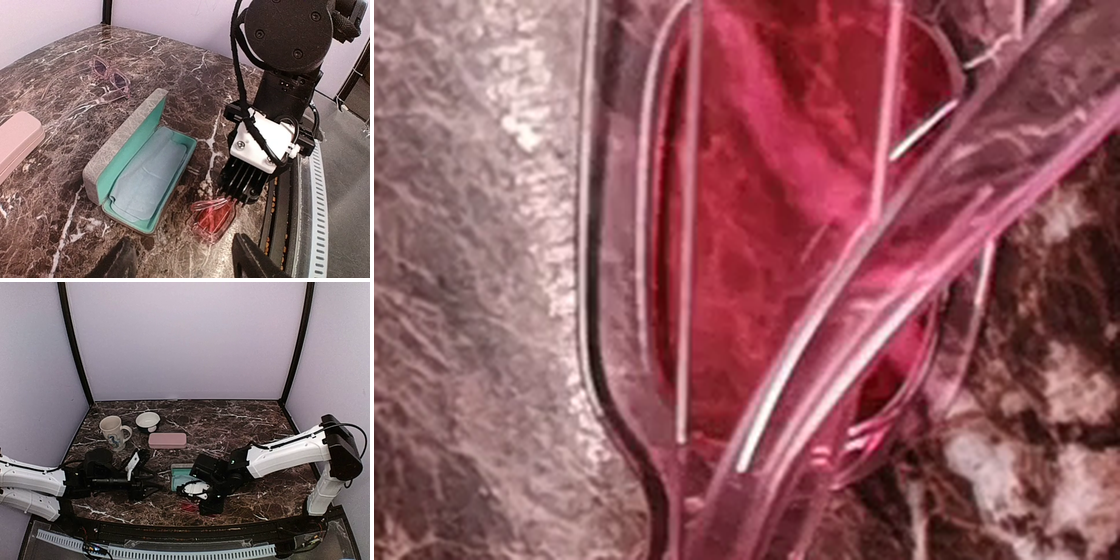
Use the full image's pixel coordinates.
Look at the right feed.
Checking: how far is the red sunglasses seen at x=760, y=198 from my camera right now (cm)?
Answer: It's 10.3 centimetres away.
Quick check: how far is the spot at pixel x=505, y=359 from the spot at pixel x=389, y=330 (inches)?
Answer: The distance is about 0.6 inches.
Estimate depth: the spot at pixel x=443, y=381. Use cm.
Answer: That's 11.2 centimetres.
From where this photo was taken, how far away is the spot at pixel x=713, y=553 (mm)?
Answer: 101 millimetres, roughly.
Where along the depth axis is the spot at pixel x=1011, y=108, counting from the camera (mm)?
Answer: Maybe 97 millimetres.
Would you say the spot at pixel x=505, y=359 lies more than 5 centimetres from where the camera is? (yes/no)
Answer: Yes
